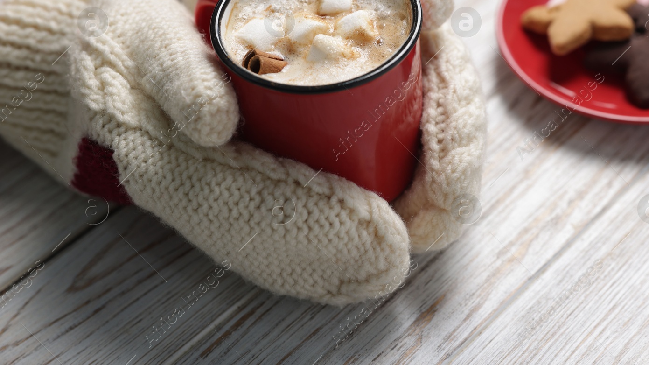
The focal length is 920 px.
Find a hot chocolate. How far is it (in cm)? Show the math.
Pixel: (317, 21)
Edges: (222, 33), (410, 10)
Size in pixels = sqrt((410 - 222)^2 + (33 - 10)^2) = 189 px
Physical size ≈ 7.8 cm
Depth = focal length * physical size / size in pixels = 920 * 7.8 / 189 = 38.0 cm
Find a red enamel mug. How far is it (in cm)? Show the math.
Pixel: (331, 111)
Edges: (197, 3), (416, 163)
Size in pixels = sqrt((416 - 197)^2 + (163 - 3)^2) = 271 px
Physical size ≈ 11.1 cm
Depth = focal length * physical size / size in pixels = 920 * 11.1 / 271 = 37.7 cm
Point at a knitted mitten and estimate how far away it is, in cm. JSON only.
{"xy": [449, 66], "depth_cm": 41.0}
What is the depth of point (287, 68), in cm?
37.1
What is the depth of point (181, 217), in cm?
38.6
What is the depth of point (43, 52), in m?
0.428
